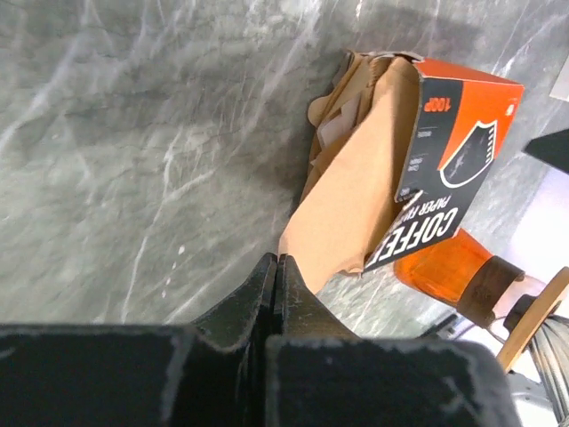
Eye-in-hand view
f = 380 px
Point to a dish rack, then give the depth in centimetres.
This image doesn't seem to have a dish rack in it.
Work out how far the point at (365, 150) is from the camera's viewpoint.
Close to 20.5 cm.
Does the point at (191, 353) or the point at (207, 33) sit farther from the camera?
The point at (207, 33) is deeper.
